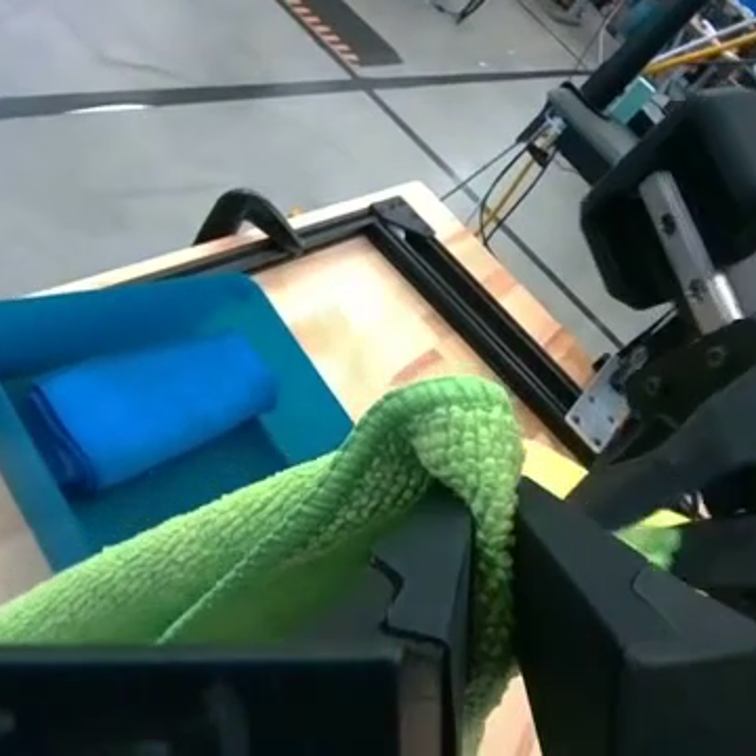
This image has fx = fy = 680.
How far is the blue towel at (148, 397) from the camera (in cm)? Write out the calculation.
True size ≈ 7.3 cm
Endpoints: (133, 351), (170, 461)
Size in the image = sqrt((170 - 133)^2 + (461 - 351)^2) = 116 px
Depth = focal length * true size / size in the image = 680 * 7.3 / 116 = 42.8 cm
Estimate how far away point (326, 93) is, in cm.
266.6
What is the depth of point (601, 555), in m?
0.08
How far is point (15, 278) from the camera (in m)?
1.40
